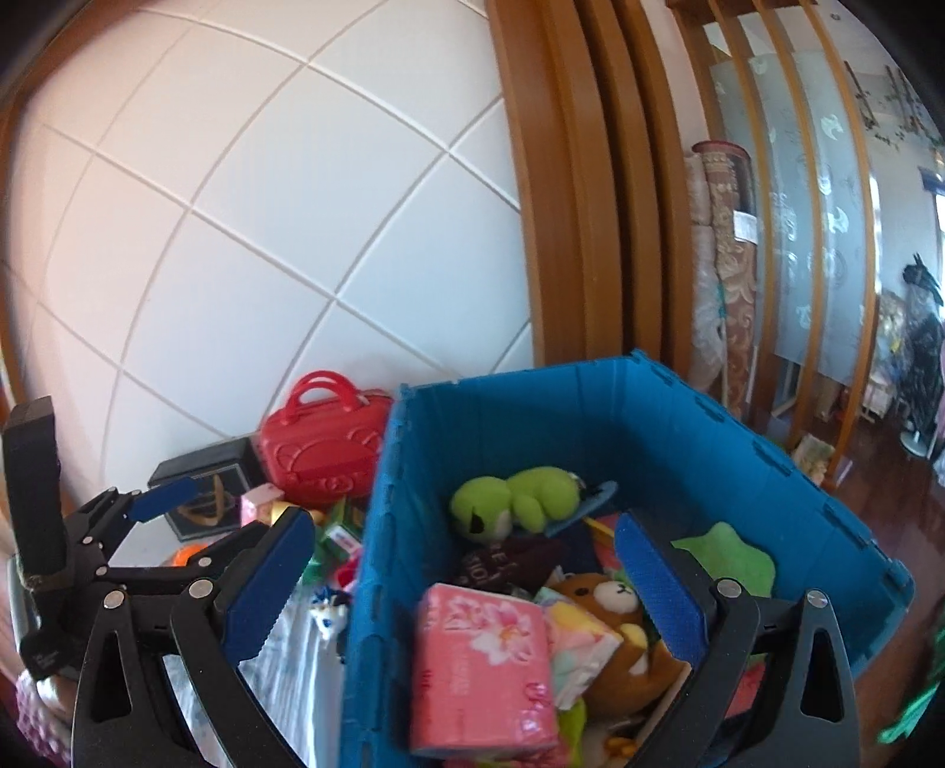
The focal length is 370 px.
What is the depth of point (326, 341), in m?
0.749
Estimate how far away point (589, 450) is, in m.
0.610
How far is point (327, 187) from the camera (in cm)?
62.6
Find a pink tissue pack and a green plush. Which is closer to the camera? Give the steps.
Pink tissue pack: pixel (484, 699), depth ≈ 15.4 cm
Green plush: pixel (487, 507), depth ≈ 51.8 cm
Comparison: 15.4 < 51.8
Closer: pink tissue pack
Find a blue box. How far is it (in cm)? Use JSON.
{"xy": [621, 419], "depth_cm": 58.7}
